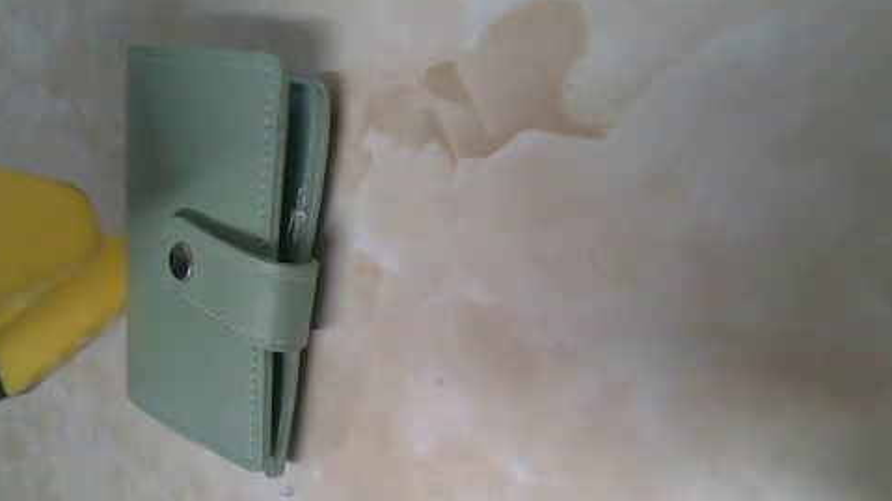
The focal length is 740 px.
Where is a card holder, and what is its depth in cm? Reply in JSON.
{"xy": [228, 140], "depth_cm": 17.4}
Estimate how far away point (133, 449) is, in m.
0.278
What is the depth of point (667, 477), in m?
0.127
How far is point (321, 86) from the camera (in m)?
0.170
